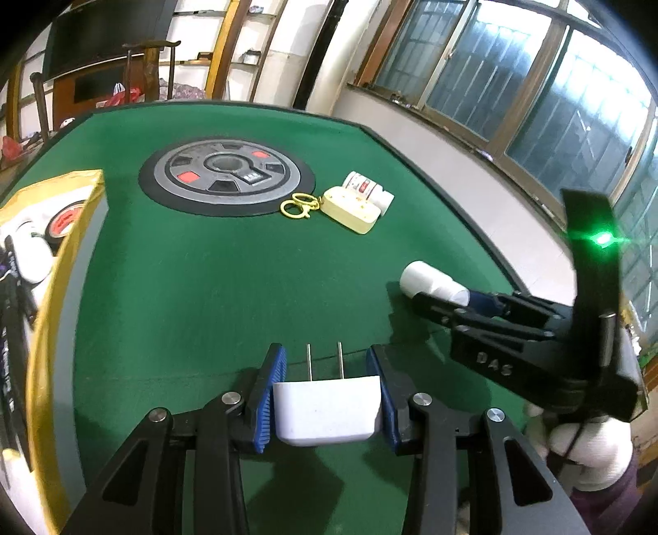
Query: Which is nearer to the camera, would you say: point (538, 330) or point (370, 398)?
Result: Point (370, 398), I think.
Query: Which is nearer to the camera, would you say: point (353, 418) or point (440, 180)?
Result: Point (353, 418), I think.
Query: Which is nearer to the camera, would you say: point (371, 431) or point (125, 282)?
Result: Point (371, 431), I think.
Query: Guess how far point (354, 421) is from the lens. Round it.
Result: 8 cm, roughly.
